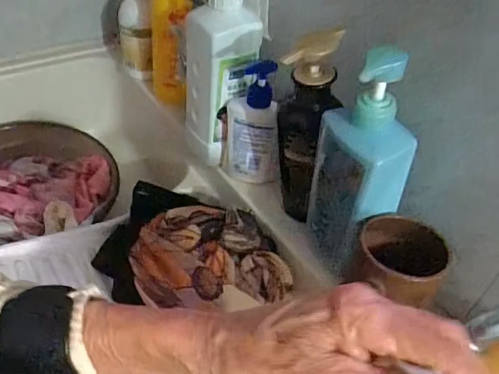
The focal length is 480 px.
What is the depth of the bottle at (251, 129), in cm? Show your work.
Edges: (250, 64), (251, 183)
True size ≈ 15.5 cm
Size in the image = √((251 − 250)² + (183 − 64)²) = 119 px
Depth = focal length × true size ÷ size in the image = 480 × 15.5 ÷ 119 = 62.5 cm
